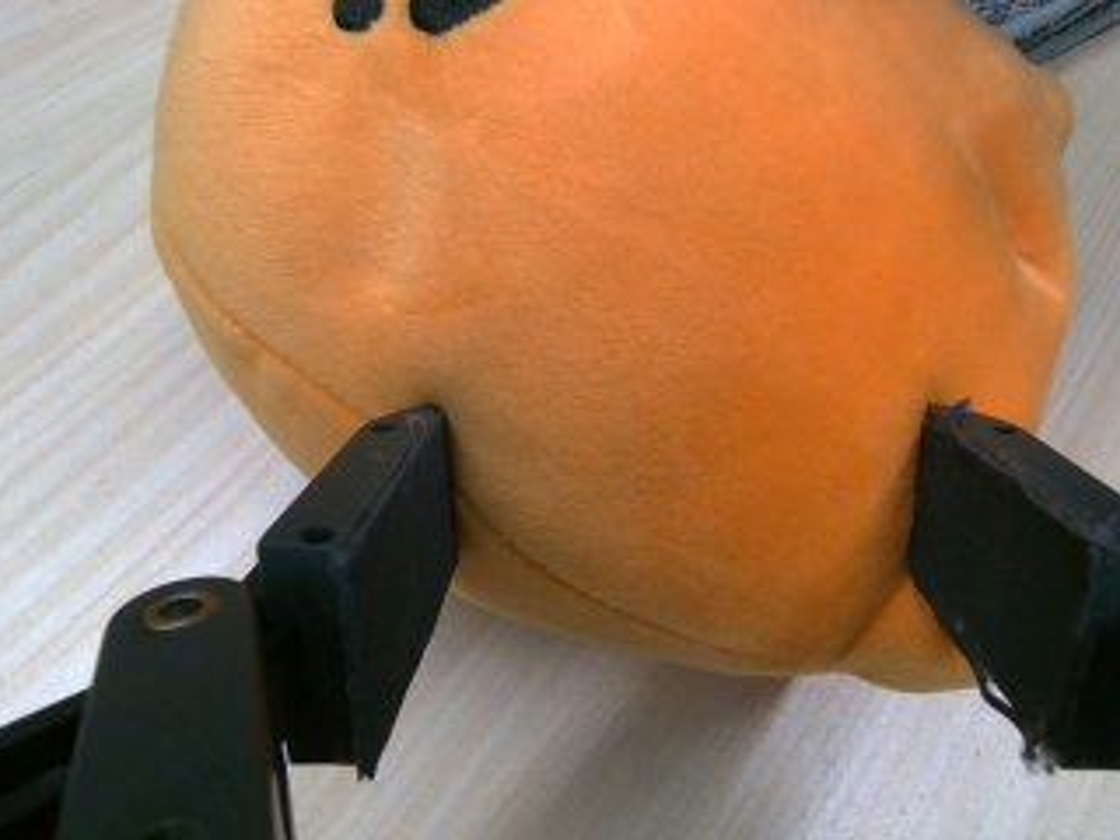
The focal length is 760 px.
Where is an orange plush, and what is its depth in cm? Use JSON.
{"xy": [659, 229], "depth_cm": 7.6}
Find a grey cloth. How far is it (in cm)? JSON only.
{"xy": [1044, 40], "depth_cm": 22.7}
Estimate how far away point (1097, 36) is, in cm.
24.9
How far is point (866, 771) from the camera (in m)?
0.14
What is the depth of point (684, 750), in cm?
14.1
